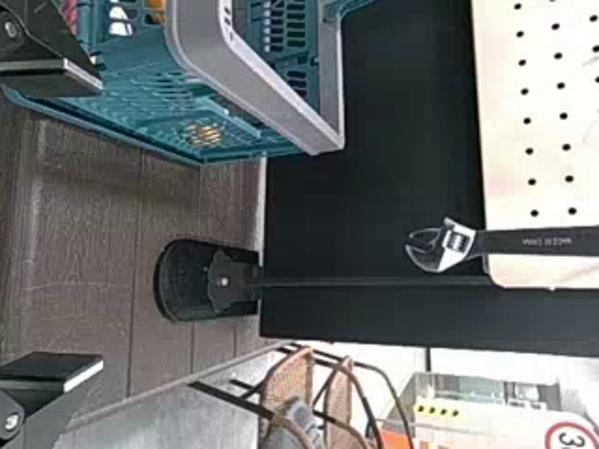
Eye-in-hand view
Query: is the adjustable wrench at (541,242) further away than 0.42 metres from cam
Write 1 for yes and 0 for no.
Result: 0
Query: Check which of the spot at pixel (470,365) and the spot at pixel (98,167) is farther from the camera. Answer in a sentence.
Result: The spot at pixel (470,365) lies farther out.
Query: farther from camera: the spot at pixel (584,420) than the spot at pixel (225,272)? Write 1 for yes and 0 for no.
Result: 1
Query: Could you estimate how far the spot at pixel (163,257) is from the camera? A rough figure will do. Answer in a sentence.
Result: The camera is 0.38 metres from the spot at pixel (163,257).
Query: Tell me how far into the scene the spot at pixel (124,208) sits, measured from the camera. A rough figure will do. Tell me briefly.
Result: 0.34 metres or so.
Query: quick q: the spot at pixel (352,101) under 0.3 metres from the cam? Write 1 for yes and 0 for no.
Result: 0
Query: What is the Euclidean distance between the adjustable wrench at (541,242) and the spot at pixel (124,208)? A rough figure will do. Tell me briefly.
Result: Close to 0.33 metres.
